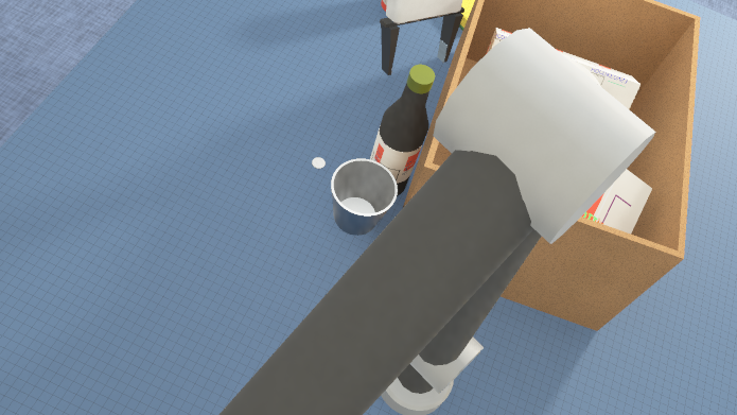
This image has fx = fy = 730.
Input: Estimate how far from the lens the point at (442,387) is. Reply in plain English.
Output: From where the picture was taken, the point at (442,387) is about 75.5 cm away.
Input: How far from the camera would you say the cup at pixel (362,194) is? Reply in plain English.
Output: From the lens, the cup at pixel (362,194) is about 100.2 cm away.
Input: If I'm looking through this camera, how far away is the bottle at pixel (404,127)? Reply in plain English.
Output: From the lens, the bottle at pixel (404,127) is about 88.9 cm away.
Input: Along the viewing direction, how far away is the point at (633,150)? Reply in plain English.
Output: The depth of the point at (633,150) is 29.6 cm.
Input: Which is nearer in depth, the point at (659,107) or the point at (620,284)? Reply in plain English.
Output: From the camera's viewpoint, the closer of the point at (659,107) and the point at (620,284) is the point at (620,284).
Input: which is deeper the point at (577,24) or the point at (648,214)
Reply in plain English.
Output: Between the point at (577,24) and the point at (648,214), the greater distance from the camera belongs to the point at (577,24).
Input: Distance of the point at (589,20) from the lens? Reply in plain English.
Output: The depth of the point at (589,20) is 104.4 cm.
